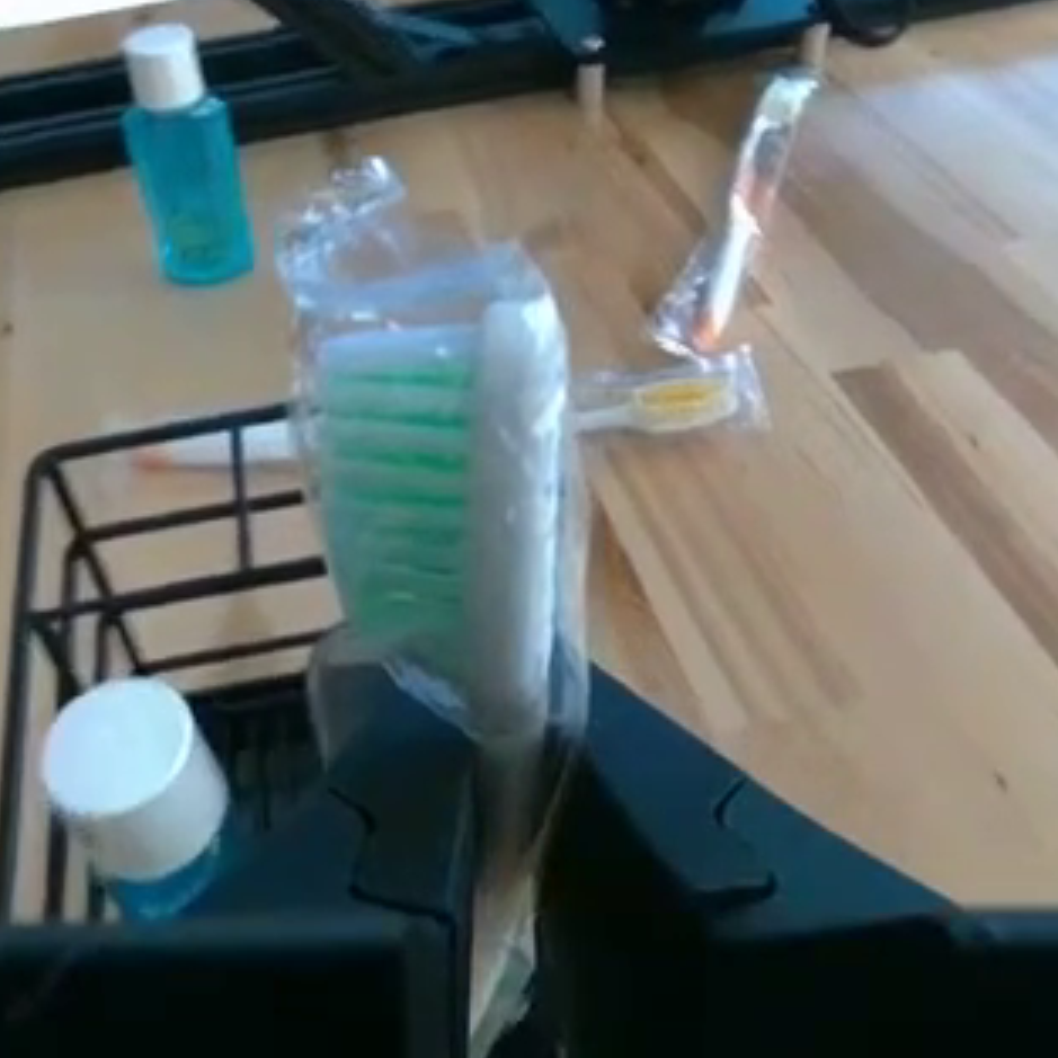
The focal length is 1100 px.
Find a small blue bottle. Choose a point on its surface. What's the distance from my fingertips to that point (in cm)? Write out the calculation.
Where the fingertips would meet: at (511, 678), depth ≈ 10.9 cm
Small blue bottle: at (184, 150), depth ≈ 37.7 cm
Forward = object depth - fingertip depth = 37.7 - 10.9 = 26.8 cm
Right of the fingertips ≈ -8.7 cm
Down from the fingertips ≈ -13.7 cm
Total distance = √(forward² + right² + down²) = √(26.8² + (-8.7)² + (-13.7)²) = 31.3 cm
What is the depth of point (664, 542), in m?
0.307
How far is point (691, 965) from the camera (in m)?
0.058
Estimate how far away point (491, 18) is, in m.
0.526
